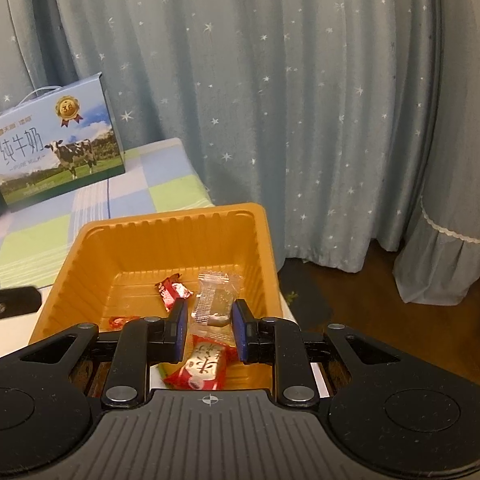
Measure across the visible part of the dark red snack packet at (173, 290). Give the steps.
Actual size ≈ 2.6 cm
Endpoints: (162, 298), (183, 284)
Size in pixels = √((183 − 162)² + (298 − 284)²) = 25 px
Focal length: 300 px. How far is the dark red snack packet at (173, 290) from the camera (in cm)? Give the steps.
Distance = focal length × actual size / size in pixels = 300 × 2.6 / 25 = 31.2 cm
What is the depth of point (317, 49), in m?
0.746
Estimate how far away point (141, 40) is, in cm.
60.1
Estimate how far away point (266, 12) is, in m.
0.655
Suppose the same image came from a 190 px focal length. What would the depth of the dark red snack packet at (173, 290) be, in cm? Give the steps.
Distance = focal length × actual size / size in pixels = 190 × 2.6 / 25 = 19.8 cm
